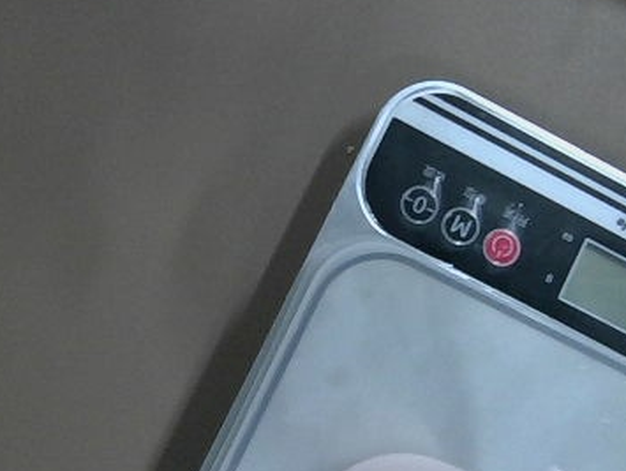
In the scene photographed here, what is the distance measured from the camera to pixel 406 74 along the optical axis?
27.4 centimetres

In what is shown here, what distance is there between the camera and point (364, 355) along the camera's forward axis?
235 millimetres

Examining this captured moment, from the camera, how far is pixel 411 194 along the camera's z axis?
0.827ft

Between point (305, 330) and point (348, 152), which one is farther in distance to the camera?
point (348, 152)

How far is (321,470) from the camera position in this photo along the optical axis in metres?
0.233

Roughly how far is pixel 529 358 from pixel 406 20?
0.385 feet

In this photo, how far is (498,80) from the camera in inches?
10.90

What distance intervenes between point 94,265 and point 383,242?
9.4 centimetres

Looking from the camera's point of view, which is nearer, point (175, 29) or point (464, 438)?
point (464, 438)

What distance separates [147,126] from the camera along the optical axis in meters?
0.264

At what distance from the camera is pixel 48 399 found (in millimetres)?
260

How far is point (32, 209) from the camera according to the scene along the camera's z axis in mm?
260

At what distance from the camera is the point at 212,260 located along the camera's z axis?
266 mm

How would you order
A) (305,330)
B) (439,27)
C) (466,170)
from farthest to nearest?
1. (439,27)
2. (466,170)
3. (305,330)

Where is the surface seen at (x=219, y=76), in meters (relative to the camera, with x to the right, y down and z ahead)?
(-0.030, -0.052, 0.267)

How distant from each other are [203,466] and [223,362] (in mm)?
36

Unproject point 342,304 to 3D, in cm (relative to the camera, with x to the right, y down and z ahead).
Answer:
(0.9, 2.0, 23.5)

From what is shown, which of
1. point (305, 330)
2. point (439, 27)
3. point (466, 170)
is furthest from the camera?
point (439, 27)

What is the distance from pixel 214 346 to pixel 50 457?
6.2 centimetres

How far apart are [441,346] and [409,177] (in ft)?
0.173

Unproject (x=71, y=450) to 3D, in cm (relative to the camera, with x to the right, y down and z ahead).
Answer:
(-7.7, 6.8, 26.1)

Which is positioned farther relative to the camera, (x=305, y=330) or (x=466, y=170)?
(x=466, y=170)
